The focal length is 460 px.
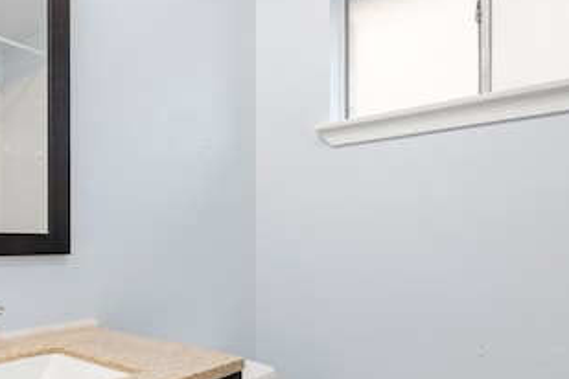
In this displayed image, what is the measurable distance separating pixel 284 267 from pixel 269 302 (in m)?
0.15

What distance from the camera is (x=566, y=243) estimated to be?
130 centimetres

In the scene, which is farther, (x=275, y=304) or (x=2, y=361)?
(x=275, y=304)

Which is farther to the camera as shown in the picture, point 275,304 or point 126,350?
point 275,304

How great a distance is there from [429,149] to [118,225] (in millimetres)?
952

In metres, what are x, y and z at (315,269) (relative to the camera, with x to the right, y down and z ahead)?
(0.10, 0.29, 1.64)

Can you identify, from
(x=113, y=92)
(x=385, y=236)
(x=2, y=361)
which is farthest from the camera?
(x=385, y=236)

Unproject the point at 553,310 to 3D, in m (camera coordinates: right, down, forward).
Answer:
(0.69, 0.33, 1.30)

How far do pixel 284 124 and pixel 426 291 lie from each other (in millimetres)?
769

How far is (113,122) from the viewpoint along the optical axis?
127cm

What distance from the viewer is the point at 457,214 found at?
4.73ft

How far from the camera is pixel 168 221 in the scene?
55.2 inches

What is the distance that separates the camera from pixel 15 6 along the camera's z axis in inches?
41.9

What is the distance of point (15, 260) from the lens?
38.7 inches

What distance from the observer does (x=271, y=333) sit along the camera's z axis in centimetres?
171

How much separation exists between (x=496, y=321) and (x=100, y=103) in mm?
1251

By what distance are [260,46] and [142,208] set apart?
869 mm

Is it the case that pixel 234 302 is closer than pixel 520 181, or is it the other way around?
pixel 520 181

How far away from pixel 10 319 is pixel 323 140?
1142mm

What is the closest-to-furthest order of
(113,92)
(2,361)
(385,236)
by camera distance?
(2,361) → (113,92) → (385,236)

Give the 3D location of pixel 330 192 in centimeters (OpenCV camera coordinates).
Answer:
(14, 2, 165)

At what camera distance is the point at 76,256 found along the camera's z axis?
3.66 feet

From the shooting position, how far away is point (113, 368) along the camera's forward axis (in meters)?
0.80
